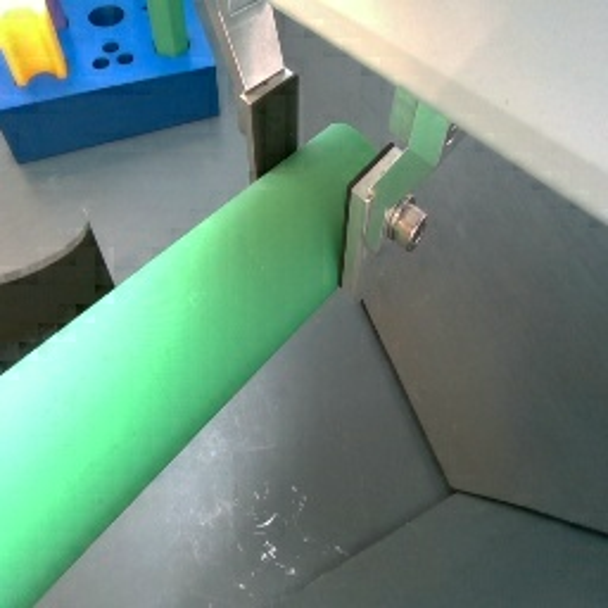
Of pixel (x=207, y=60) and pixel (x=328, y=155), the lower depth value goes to pixel (x=328, y=155).
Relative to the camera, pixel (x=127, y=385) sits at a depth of 10 cm.
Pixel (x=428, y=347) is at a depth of 30 cm.
